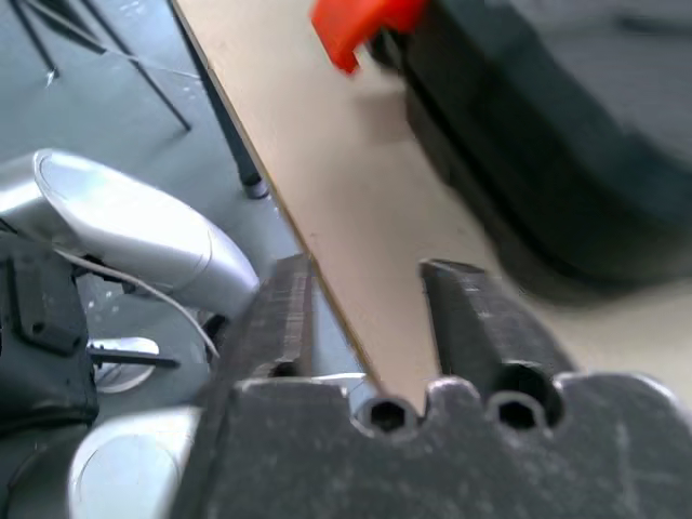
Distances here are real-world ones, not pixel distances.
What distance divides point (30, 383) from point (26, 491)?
5.7cm

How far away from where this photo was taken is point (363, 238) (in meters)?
0.17

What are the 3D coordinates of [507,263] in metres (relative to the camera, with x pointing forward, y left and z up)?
(0.155, -0.059, -0.003)

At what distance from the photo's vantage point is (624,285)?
14.2 centimetres

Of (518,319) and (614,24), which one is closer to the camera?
(518,319)

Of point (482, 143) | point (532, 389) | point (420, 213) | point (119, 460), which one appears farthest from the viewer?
point (119, 460)

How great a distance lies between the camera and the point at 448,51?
0.14 metres

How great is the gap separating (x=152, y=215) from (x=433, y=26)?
1.088 ft

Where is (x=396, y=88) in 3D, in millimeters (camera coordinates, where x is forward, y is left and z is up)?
(200, -25, 78)

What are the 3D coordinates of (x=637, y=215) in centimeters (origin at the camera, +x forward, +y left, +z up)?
(10.8, -7.4, 1.0)

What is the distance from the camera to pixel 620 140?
10.7 centimetres

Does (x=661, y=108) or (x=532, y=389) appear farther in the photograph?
(x=661, y=108)

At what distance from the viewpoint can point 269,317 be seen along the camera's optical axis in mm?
85

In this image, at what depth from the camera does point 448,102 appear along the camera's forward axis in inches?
5.85

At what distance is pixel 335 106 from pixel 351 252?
2.97 inches

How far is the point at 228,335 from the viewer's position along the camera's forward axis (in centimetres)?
8.2

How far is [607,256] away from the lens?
124 millimetres

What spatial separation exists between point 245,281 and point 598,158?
447 millimetres

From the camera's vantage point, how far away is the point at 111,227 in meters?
0.35

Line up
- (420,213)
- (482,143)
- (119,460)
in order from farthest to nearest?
(119,460)
(420,213)
(482,143)

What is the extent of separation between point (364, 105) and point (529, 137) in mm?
92

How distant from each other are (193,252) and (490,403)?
0.41m

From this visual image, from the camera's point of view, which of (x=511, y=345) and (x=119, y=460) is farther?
(x=119, y=460)
